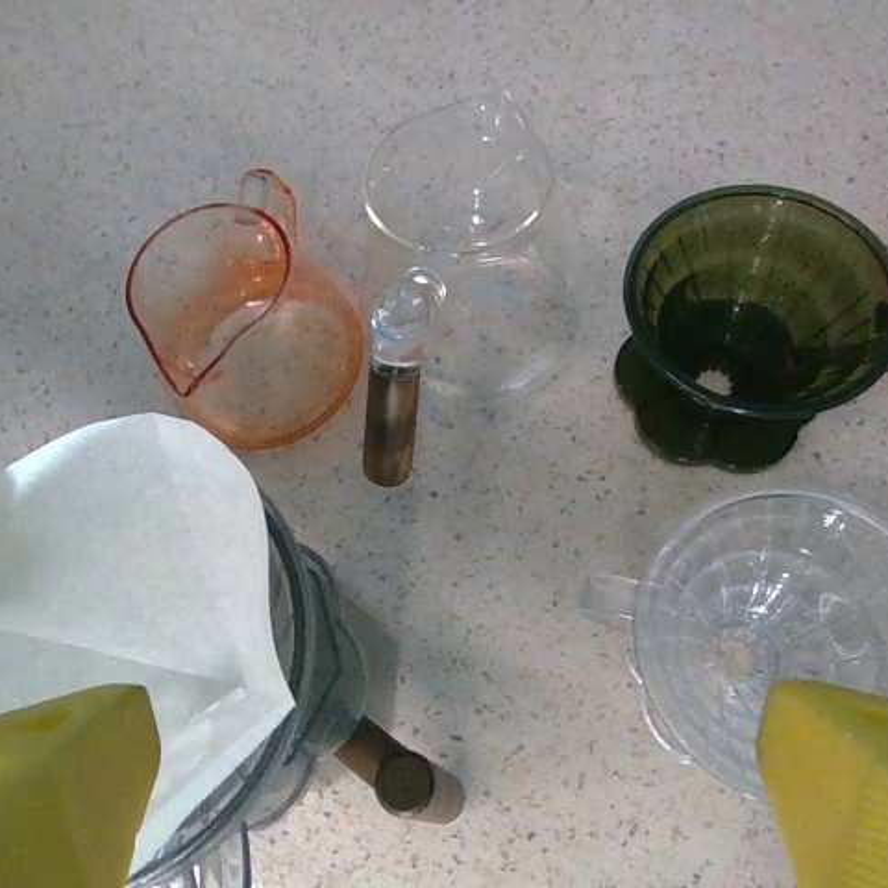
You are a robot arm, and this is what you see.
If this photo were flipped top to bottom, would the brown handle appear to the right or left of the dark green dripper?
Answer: Left.
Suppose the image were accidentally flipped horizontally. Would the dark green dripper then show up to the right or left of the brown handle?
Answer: Left.
